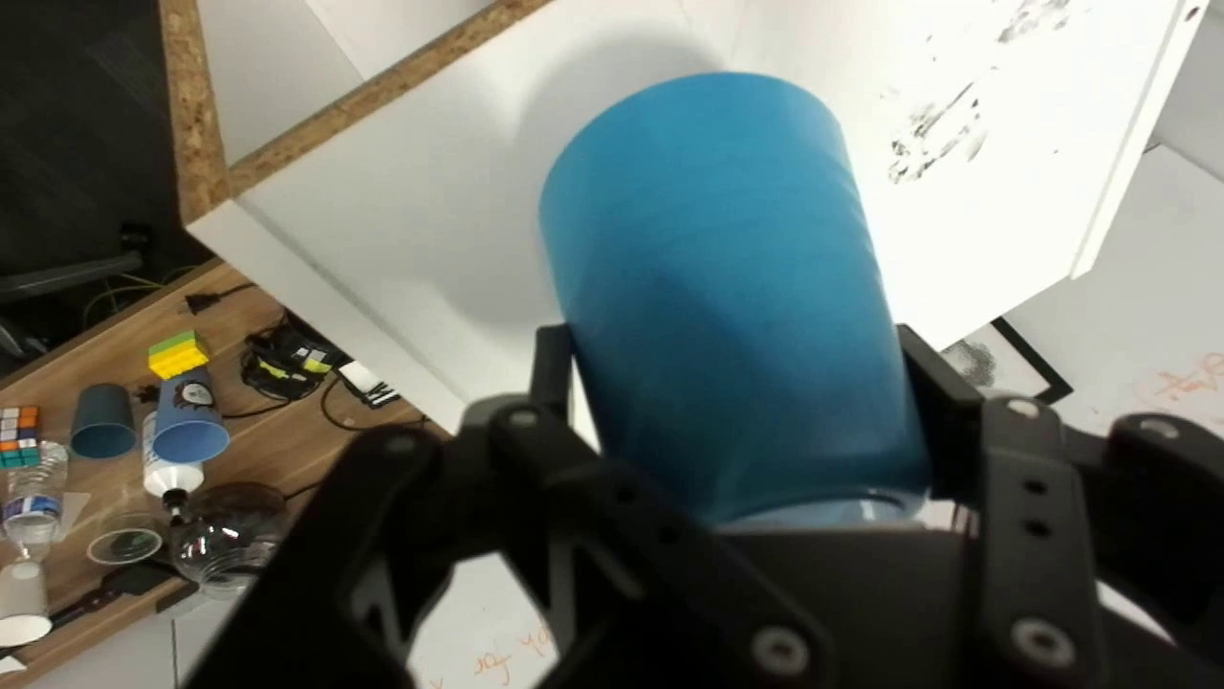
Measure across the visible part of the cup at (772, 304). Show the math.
Real size ≈ 6.4 cm
Edge pixels: (578, 359), (880, 275)
Apparent size = sqrt((880 - 578)^2 + (359 - 275)^2) = 313 px
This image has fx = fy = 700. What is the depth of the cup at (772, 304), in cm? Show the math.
Distance from the camera = focal length * real size / apparent size = 700 * 6.4 / 313 = 14.3 cm
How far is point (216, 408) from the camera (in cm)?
88.3
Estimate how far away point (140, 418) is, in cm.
90.0
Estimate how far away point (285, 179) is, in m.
0.172
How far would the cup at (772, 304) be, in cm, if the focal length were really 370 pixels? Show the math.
Distance from the camera = focal length * real size / apparent size = 370 * 6.4 / 313 = 7.6 cm
